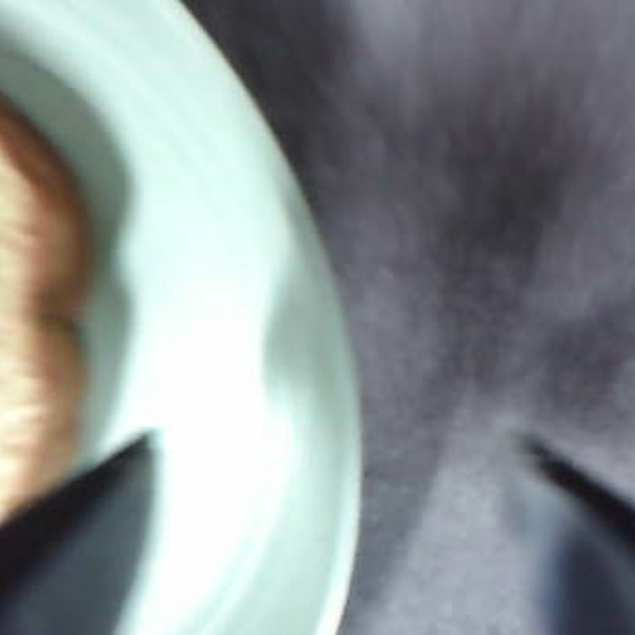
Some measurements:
(1) what's the forward distance to the plate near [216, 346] from the fingertips along the gripper's axis
Use millimetres. No need to be exact.
Solution: 30 millimeters
(2) Compared with the jaws, is the plate on the left or the right?
Solution: left
